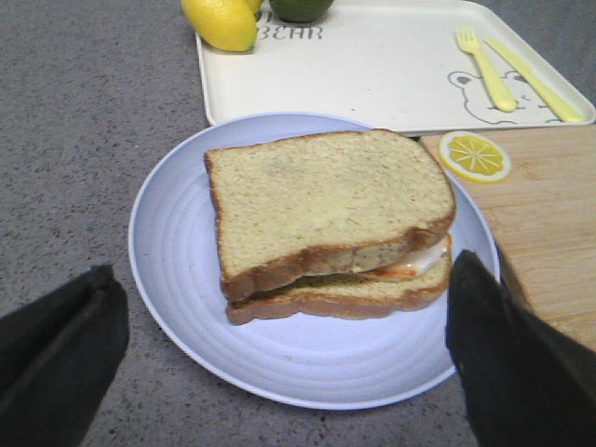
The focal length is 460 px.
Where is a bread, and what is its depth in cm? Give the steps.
Location: (333, 202)
Opposite edges: (216, 226), (452, 191)
Apparent span = √((452 − 216)² + (226 − 191)²) = 239 px
True span ≈ 13.6 cm
Distance from the camera = focal length × true span ÷ apparent span = 460 × 13.6 ÷ 239 = 26.2 cm
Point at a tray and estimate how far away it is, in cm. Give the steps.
Location: (379, 62)
Opposite edges: (200, 67), (552, 67)
Apparent span = 552 − 200 = 352 px
True span ≈ 37.3 cm
Distance from the camera = focal length × true span ÷ apparent span = 460 × 37.3 ÷ 352 = 48.7 cm
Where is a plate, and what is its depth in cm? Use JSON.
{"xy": [303, 360], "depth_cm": 25.0}
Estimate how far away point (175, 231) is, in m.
0.297
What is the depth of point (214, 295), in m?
0.271
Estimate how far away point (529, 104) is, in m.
0.459
